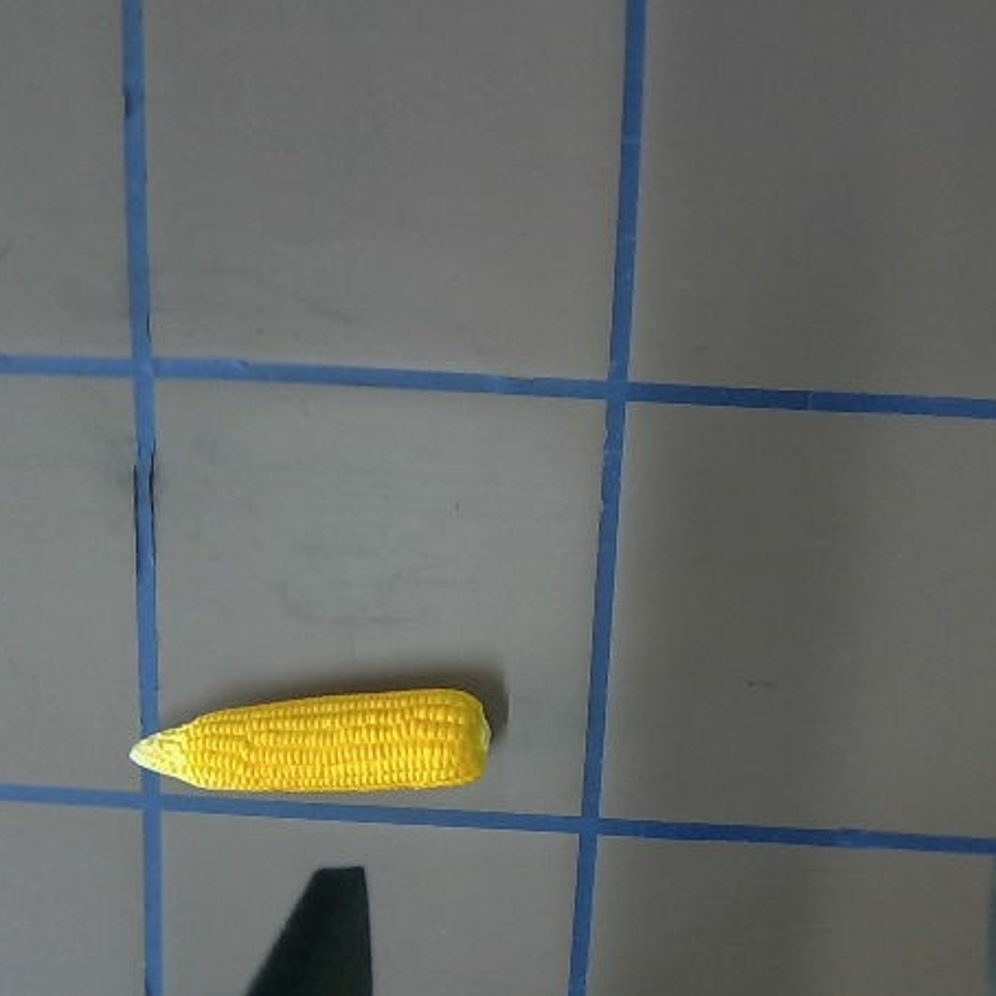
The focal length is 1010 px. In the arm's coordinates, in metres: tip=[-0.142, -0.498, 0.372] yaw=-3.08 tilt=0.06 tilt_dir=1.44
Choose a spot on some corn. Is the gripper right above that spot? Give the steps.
Corn: pixel (417, 738)
Going straight down, the gripper lands at: (624, 514)
Offset right in the picture: about -0.103 m
Offset up in the picture: about -0.103 m
Picture right, in the arm's axes = (cos(yaw), sin(yaw)) = (cos(-3.08), sin(-3.08)) = (-0.998, -0.062)
Picture up, in the arm's axes = (-sin(yaw), cos(yaw)) = (0.062, -0.998)
Move = offset right * picture right + offset up * picture up = -0.103 * (-0.998, -0.062) + (-0.103) * (0.062, -0.998) = (0.096, 0.109) m
Goal = tip + move = (-0.142, -0.498) + (0.096, 0.109) = (-0.046, -0.389) m
Length of the move = sqrt(0.096^2 + 0.109^2) = 0.145 m
Lined up (within 0.02 m)? 0.145 >= 0.02, so no
